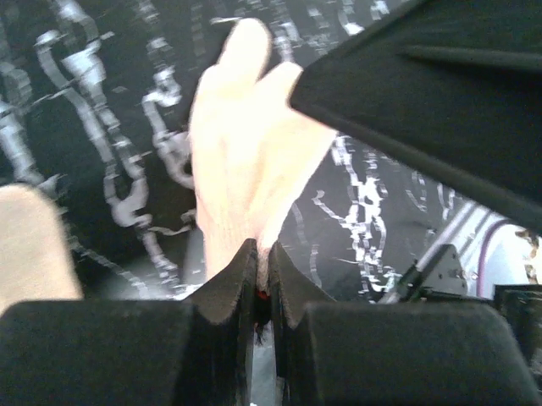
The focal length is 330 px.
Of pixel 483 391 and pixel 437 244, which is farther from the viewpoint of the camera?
pixel 437 244

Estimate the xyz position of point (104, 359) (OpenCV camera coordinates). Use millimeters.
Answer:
(-15, 14, 31)

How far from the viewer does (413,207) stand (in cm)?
35.1

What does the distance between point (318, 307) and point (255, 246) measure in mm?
100

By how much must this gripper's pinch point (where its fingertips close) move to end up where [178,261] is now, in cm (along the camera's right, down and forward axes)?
(-5.0, 1.4, 4.4)

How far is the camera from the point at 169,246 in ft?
0.628

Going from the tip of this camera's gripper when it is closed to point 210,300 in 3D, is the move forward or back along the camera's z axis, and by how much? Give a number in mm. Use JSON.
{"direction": "back", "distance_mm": 69}

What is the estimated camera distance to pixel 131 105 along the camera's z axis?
0.183 m

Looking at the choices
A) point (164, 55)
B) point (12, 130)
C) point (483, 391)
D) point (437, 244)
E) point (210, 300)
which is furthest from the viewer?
point (437, 244)

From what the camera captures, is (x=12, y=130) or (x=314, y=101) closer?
(x=314, y=101)

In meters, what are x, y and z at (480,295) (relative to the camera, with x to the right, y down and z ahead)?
(0.284, 0.118, 0.431)

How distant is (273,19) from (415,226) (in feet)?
0.803

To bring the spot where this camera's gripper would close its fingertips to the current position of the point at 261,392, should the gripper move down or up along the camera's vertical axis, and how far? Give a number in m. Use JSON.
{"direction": "down", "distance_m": 0.106}

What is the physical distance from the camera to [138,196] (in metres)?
0.182

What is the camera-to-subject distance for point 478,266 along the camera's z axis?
1.438ft

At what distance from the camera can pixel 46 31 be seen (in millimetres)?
161

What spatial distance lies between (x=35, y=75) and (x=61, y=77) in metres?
0.011

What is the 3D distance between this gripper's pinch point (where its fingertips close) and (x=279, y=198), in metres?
0.024

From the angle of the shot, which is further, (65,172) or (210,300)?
(65,172)

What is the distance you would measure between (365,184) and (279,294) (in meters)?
0.238

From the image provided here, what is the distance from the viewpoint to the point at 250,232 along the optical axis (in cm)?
15.4

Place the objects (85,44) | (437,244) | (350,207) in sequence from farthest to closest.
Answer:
1. (437,244)
2. (350,207)
3. (85,44)

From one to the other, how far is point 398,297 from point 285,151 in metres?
0.234

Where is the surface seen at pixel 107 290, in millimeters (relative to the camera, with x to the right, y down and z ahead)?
(-81, 44, 170)

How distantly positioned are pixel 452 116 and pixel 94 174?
16.3cm

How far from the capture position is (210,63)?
8.46 inches

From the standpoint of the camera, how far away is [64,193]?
161 mm
